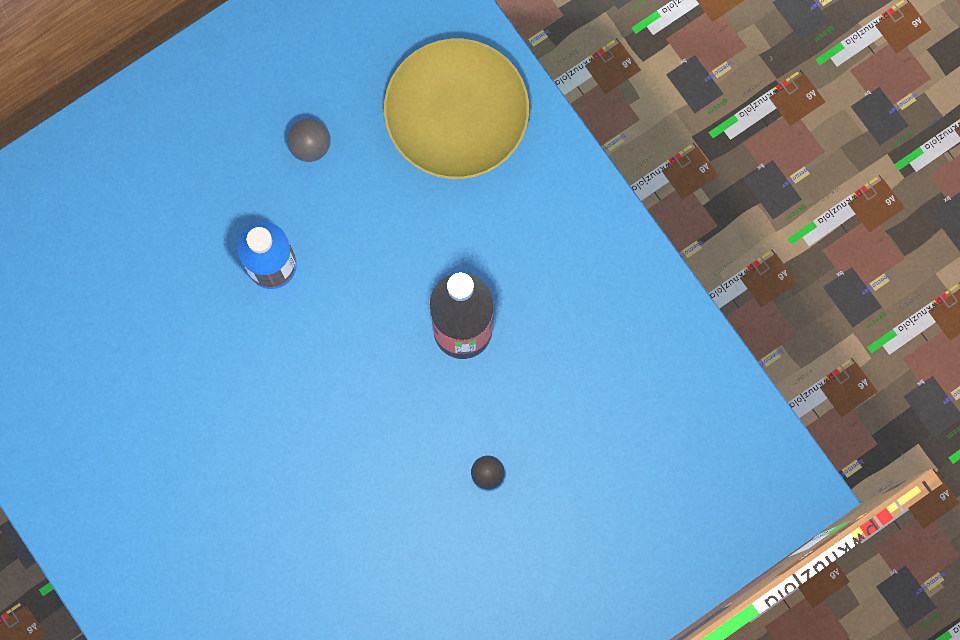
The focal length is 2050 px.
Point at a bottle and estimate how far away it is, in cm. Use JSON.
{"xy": [462, 315], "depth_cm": 242.0}
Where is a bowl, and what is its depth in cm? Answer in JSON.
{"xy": [456, 108], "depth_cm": 269.2}
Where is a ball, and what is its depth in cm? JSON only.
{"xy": [487, 472], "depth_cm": 257.0}
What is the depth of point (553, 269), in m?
2.658
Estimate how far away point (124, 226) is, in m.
2.668
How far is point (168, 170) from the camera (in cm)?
268.1
